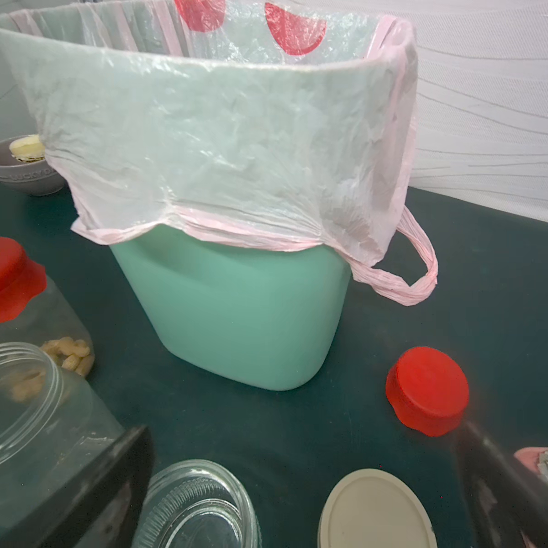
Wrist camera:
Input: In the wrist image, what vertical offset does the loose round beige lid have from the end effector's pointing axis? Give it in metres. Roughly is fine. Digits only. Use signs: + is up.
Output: -0.16
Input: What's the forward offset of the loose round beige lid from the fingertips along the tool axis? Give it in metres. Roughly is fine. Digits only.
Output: 0.07
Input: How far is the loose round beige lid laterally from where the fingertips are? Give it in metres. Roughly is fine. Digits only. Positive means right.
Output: +0.05
